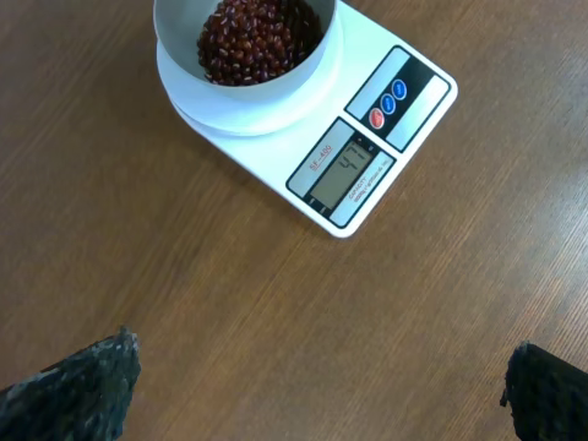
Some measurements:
The left-right offset of the white digital scale located at (358,159) with respect to the end effector is 2 cm to the right.
The axial distance from the jaws to the white digital scale located at (358,159) is 22 cm.
